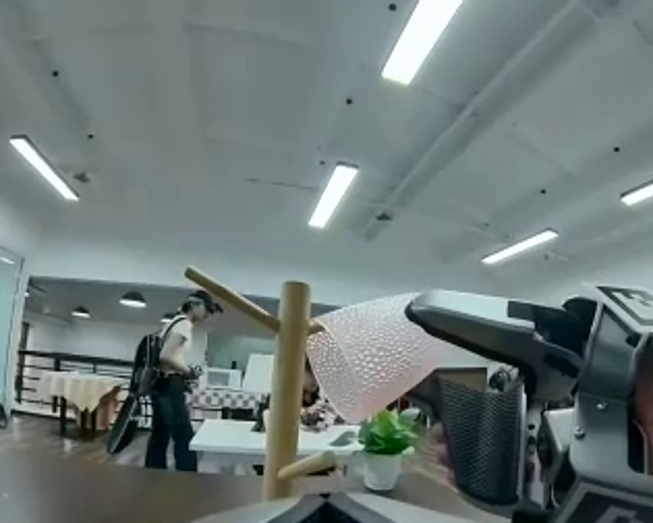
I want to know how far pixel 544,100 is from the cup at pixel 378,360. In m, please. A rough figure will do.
3.4 m.
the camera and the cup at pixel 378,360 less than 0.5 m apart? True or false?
True.
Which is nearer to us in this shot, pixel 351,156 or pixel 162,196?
Pixel 351,156.
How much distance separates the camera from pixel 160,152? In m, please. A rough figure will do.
3.8 m.
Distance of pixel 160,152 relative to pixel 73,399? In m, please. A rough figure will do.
3.1 m.
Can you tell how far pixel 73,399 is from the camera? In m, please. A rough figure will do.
2.5 m.
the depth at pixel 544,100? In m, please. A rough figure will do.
2.5 m.
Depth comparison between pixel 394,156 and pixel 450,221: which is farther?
Pixel 450,221.
